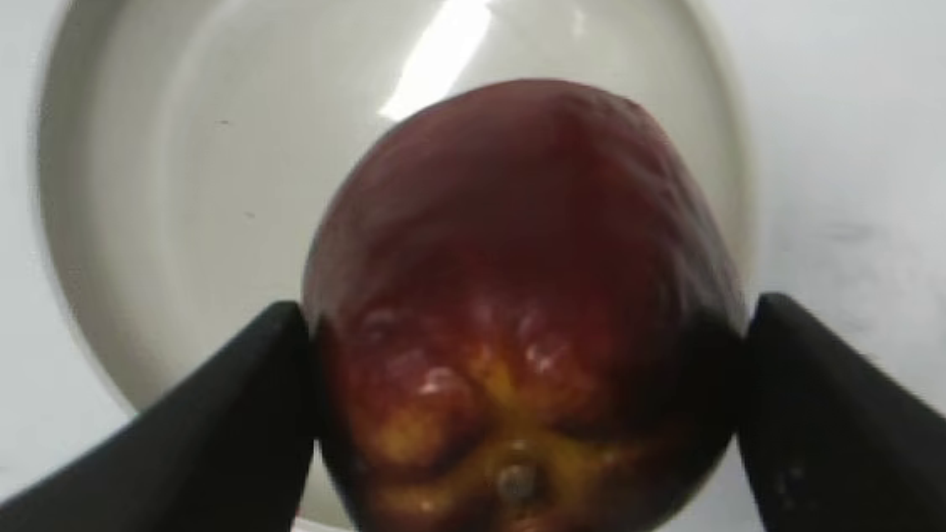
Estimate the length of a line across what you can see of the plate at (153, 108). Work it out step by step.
Physical size ≈ 19.3 cm
Edge pixels: (37, 154), (697, 9)
Size in pixels = √((697 - 37)² + (154 - 9)²) = 676 px
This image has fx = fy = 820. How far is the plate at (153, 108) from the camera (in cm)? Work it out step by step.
Depth = focal length × physical size / size in pixels = 820 × 19.3 / 676 = 23.4 cm
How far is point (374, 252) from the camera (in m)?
0.105
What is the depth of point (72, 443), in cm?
28.3
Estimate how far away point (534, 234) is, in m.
0.100
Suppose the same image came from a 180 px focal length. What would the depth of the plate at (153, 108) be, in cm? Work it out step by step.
Depth = focal length × physical size / size in pixels = 180 × 19.3 / 676 = 5.1 cm
